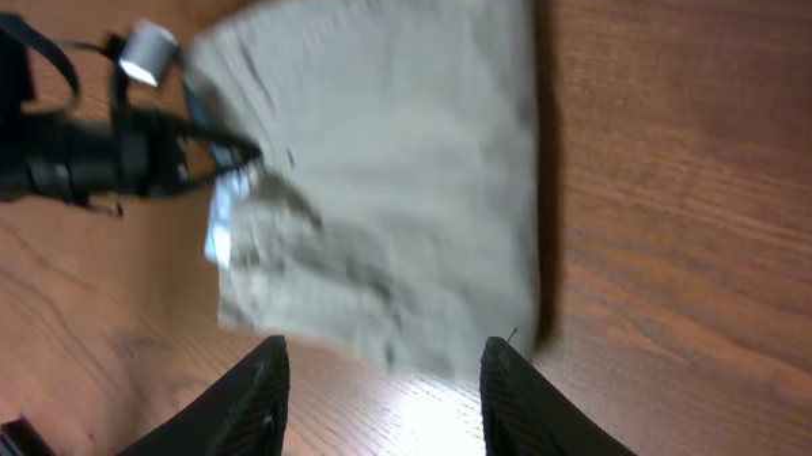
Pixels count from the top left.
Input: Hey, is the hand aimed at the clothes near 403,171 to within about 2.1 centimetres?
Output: no
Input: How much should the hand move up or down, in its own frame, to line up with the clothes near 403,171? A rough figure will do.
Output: 4 centimetres down
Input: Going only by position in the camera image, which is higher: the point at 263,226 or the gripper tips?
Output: the point at 263,226
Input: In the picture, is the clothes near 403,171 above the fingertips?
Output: yes
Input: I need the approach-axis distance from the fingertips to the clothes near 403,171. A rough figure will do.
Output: 23 centimetres
